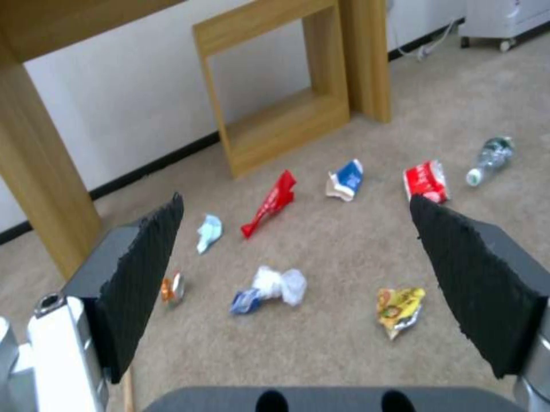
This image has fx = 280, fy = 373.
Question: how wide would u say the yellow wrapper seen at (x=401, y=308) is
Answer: Around 8 centimetres.

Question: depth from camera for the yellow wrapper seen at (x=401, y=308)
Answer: Around 53 centimetres.

